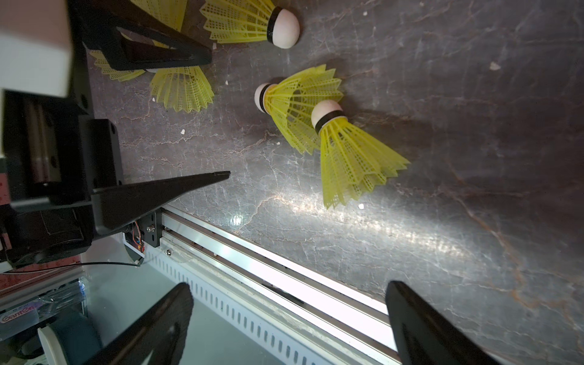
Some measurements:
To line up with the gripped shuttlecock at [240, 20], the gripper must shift left.
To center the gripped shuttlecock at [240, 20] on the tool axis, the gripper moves 43 mm left and 123 mm up.
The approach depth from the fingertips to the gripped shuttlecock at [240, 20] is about 151 mm.
